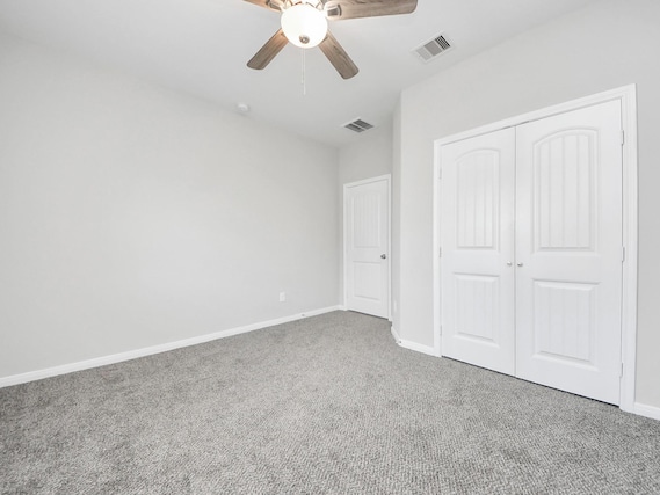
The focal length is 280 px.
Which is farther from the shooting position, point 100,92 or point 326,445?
point 100,92

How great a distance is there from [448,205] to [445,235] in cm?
28

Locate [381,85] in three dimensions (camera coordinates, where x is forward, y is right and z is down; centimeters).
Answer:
(283, 52, -166)

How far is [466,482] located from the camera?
1234 mm

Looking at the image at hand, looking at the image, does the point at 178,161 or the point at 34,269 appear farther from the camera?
the point at 178,161

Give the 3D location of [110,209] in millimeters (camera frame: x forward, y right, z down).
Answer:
(2504, -2027, -353)

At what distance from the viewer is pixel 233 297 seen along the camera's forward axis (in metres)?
3.37

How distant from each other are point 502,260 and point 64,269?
368 cm

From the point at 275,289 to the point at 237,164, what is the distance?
1706mm

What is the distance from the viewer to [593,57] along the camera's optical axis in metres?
1.91

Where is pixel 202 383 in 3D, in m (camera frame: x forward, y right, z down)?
(2.15, -1.01, 1.07)

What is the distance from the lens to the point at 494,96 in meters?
2.33

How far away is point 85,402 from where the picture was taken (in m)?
1.85

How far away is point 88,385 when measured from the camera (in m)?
2.09

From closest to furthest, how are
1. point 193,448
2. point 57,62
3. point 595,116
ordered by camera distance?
point 193,448, point 595,116, point 57,62

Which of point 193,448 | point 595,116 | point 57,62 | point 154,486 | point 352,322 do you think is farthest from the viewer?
point 352,322

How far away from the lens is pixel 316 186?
4.30 m

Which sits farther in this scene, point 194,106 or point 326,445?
point 194,106

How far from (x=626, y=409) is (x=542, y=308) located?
71 centimetres

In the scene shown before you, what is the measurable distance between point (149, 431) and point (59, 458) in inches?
14.9

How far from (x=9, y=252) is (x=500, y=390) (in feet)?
12.6

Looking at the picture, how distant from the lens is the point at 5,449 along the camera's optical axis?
55.4 inches

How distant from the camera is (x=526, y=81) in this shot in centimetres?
218
